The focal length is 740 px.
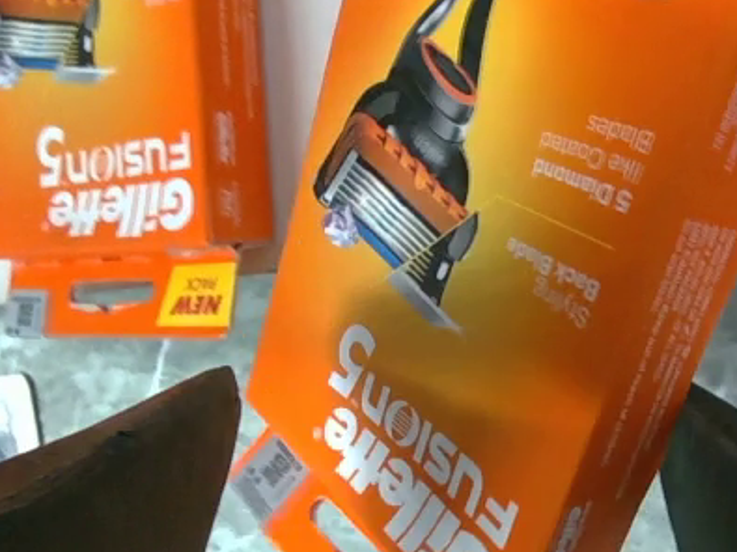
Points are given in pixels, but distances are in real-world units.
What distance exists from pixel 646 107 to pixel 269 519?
128 millimetres

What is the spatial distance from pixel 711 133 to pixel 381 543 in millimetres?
96

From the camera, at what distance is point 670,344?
109mm

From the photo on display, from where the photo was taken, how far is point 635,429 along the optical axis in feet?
0.370

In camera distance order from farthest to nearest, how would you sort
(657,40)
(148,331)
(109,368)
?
(109,368)
(148,331)
(657,40)

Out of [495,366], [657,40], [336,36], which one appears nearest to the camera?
[657,40]

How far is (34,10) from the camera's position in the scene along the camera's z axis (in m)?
0.225

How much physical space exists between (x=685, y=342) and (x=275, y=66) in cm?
13.7

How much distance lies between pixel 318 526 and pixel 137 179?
0.105 metres

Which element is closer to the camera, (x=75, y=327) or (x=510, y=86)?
(x=510, y=86)

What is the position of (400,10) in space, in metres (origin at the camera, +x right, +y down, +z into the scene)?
(0.007, -0.053, 0.149)

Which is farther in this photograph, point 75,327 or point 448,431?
point 75,327

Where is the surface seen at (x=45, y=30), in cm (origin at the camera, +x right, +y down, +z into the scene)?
(-9.1, -7.0, 22.3)

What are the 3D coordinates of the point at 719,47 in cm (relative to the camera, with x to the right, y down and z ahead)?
(4.8, -3.1, 9.5)

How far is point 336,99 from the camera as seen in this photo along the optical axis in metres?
0.165

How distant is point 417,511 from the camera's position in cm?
13.6

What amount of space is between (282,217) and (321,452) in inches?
2.84

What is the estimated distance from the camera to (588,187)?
0.111 metres

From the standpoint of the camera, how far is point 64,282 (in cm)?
23.8

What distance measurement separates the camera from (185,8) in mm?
193

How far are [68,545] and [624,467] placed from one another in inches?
3.20

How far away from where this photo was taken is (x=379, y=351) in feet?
0.487

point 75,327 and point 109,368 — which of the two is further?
point 109,368
